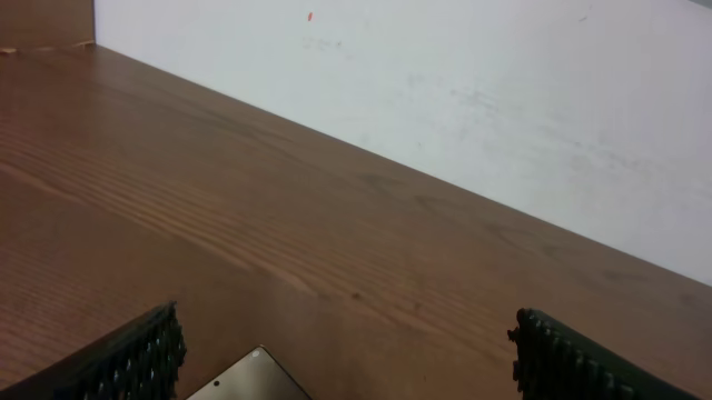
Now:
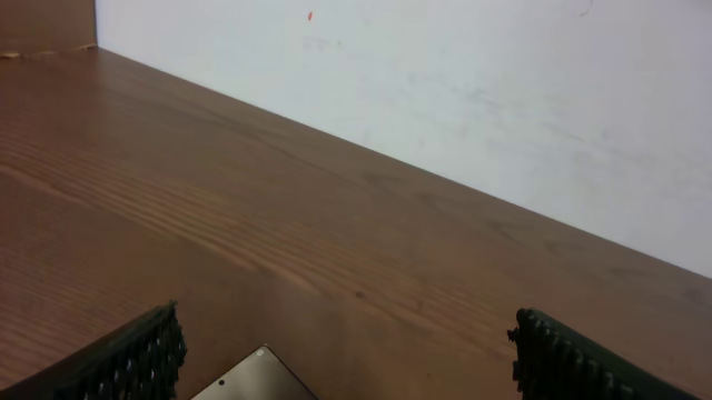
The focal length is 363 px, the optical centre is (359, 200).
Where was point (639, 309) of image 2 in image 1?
[635, 314]
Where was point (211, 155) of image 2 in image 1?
[209, 154]
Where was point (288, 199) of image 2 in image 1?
[286, 199]
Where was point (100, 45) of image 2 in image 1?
[98, 42]
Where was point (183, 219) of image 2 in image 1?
[179, 218]
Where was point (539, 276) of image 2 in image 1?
[535, 279]
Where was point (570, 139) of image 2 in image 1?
[568, 143]
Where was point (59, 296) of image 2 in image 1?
[53, 294]
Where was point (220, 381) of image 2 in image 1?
[215, 382]
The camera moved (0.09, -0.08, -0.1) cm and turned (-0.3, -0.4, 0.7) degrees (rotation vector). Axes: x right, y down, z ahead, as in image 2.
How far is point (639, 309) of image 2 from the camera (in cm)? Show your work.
Match in image 1: (635, 314)
Lens distortion: small
With the camera's turn undone = (635, 314) rotated by (0.3, 0.4, -0.7) degrees = (640, 309)
Shift in x = 640 − 639 = 1 px, too small to triangulate
Depth by eye ≈ 47.2 cm
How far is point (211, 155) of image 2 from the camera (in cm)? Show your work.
Match in image 1: (209, 154)
Lens distortion: small
With the camera's turn undone = (209, 154) rotated by (0.3, 0.4, -0.7) degrees = (211, 154)
Shift in y = 154 − 155 = -1 px, too small to triangulate
Depth by eye ≈ 45.0 cm
